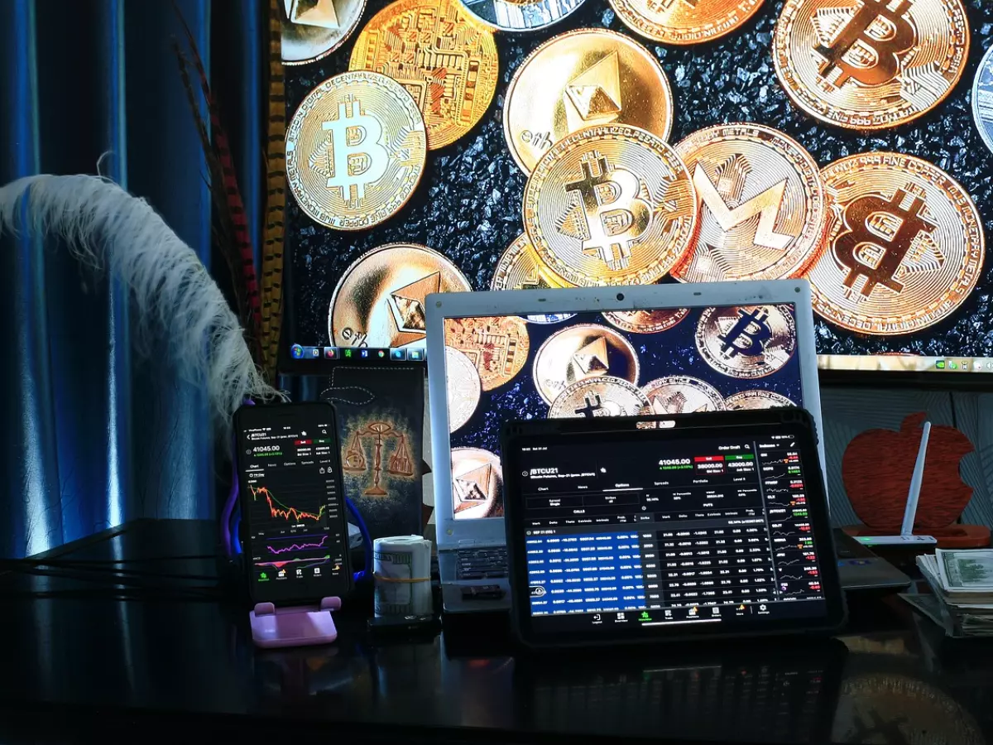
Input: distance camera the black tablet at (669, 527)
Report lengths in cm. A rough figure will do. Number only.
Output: 105
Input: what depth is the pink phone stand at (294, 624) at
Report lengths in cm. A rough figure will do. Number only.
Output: 106
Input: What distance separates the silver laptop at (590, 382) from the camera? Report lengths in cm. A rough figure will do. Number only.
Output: 118
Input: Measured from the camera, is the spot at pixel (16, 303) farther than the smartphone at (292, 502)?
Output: yes
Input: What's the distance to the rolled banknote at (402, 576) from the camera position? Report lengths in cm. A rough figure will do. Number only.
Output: 109
